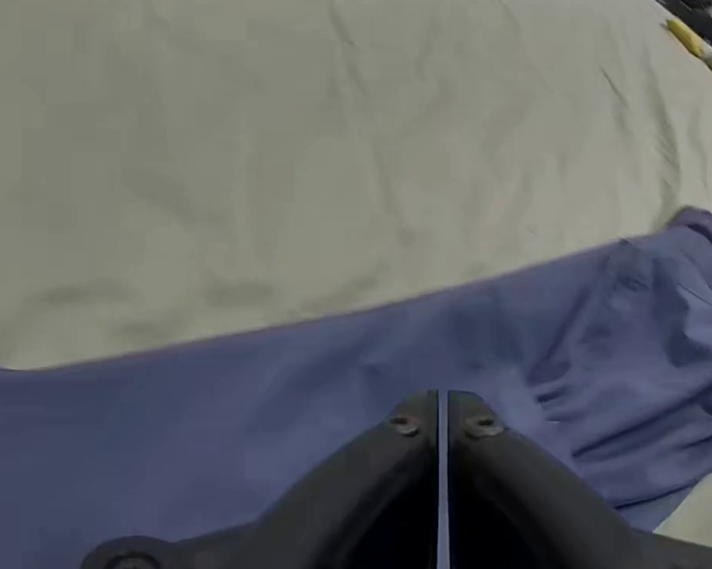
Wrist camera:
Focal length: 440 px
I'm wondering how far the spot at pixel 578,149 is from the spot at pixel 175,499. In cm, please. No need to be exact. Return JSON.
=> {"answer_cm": 35}
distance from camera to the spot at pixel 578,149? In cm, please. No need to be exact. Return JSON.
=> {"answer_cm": 32}
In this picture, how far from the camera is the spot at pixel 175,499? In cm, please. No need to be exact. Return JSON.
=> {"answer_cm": 13}
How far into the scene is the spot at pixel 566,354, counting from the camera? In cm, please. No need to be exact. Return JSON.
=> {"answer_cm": 18}
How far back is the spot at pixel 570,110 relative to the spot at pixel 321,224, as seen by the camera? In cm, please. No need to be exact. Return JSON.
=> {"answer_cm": 12}
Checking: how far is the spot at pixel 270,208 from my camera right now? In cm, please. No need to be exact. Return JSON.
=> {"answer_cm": 22}
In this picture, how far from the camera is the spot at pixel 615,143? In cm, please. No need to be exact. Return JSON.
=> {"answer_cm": 34}
